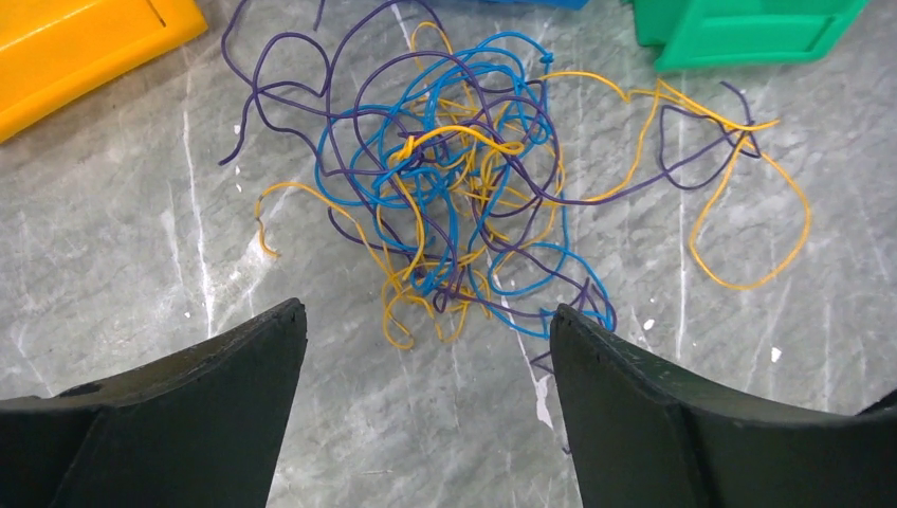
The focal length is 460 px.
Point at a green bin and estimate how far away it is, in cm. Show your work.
Location: (708, 32)
Edges: (637, 35), (840, 35)
Size in pixels = 840 - 637 = 203 px
True size: about 11.9 cm
Distance = focal length * true size / size in pixels = 460 * 11.9 / 203 = 27.0 cm
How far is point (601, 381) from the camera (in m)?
0.100
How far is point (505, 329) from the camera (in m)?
0.264
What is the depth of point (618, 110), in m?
0.283
